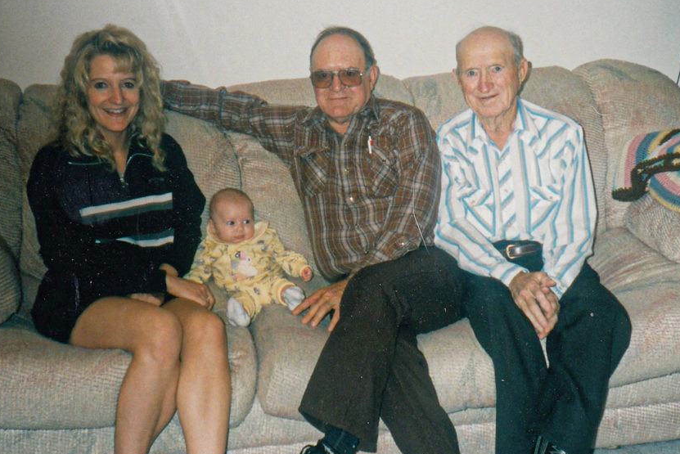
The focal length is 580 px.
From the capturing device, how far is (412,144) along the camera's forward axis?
6.37 ft

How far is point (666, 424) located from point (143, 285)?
1588 mm

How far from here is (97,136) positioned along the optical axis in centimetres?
176

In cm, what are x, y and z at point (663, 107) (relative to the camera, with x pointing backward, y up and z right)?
(-225, 45, 121)

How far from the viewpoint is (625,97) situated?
2264 mm

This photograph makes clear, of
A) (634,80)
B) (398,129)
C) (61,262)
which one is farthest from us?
(634,80)

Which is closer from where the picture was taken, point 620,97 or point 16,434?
point 16,434

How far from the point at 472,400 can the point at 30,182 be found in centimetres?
141

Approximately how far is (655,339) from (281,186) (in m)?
1.27

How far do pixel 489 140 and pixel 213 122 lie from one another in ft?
3.26

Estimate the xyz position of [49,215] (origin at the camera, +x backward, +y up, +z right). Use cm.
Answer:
(-167, 3, -85)

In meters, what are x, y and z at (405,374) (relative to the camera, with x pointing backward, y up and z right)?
(-1.49, -0.38, 0.17)

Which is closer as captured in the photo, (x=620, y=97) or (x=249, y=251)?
(x=249, y=251)

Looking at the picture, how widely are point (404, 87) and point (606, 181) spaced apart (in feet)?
2.75

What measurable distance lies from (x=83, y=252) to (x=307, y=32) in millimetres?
1326

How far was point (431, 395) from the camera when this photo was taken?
58.5 inches

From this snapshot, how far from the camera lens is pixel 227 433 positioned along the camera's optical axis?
4.76 ft

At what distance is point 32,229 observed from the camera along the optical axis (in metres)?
1.96

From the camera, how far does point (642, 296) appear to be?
5.54 feet

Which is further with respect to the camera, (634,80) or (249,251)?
(634,80)

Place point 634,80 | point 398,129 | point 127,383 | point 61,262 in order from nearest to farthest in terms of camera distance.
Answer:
1. point 127,383
2. point 61,262
3. point 398,129
4. point 634,80

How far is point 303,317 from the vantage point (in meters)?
1.70

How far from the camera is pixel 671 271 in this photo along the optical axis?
1802 mm
